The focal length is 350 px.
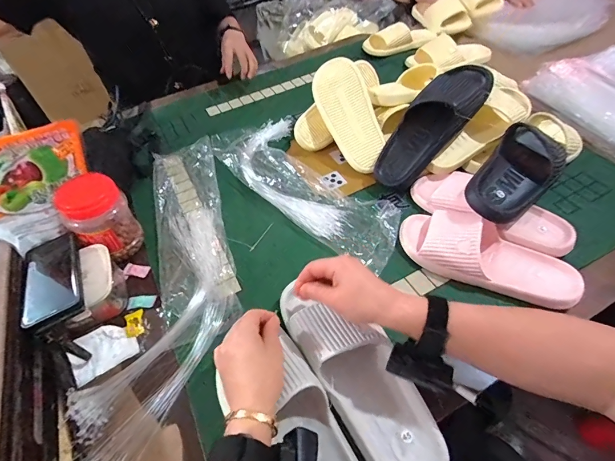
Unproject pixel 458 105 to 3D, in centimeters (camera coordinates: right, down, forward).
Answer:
(25.7, -21.2, 59.4)

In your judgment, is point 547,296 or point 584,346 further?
point 547,296

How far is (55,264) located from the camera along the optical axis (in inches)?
23.23

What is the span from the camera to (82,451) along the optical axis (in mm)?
431

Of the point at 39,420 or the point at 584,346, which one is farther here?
the point at 39,420

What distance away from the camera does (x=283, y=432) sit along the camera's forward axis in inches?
16.18

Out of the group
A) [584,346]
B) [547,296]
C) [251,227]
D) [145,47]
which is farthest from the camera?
[145,47]

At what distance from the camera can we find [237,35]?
935mm

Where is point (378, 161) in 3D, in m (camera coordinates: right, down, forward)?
(0.141, -0.136, 0.695)

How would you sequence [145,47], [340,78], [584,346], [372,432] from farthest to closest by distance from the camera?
[145,47] → [340,78] → [372,432] → [584,346]

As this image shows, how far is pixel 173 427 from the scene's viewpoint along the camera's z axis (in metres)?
0.45

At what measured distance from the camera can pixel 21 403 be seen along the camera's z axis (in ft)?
1.36

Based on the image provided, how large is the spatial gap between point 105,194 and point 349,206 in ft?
1.33

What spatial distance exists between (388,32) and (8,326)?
43.14 inches

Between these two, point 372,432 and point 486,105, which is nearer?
point 372,432

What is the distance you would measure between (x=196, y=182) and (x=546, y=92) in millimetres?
794

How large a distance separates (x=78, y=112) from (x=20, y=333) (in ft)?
5.41

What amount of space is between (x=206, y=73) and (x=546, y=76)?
87.4 centimetres

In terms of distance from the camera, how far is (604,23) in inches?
40.37

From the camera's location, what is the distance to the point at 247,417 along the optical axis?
333 mm

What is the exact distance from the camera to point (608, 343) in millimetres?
323

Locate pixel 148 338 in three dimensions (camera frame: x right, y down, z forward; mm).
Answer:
(-233, 158, 515)

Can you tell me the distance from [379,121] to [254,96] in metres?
0.36
